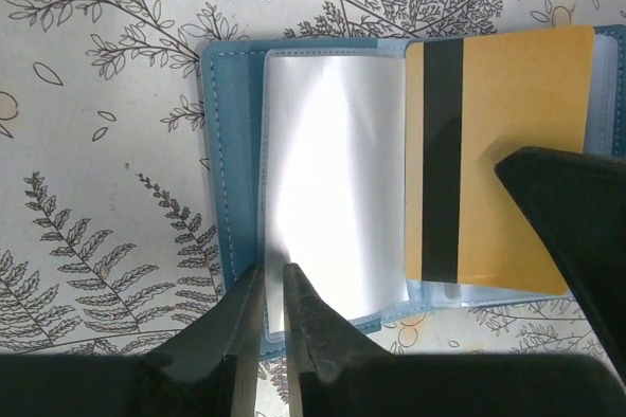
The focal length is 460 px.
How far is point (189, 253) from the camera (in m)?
0.144
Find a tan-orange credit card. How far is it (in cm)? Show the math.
Pixel: (498, 86)
Edge pixels: (482, 284), (501, 34)
Span in pixels = √((501 − 482)² + (284 − 34)²) = 251 px
Physical span ≈ 8.3 cm
Distance = focal length × physical span ÷ span in pixels = 460 × 8.3 ÷ 251 = 15.2 cm
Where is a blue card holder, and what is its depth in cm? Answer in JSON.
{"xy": [233, 59], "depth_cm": 13.7}
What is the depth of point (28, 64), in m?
0.119
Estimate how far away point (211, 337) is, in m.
0.086
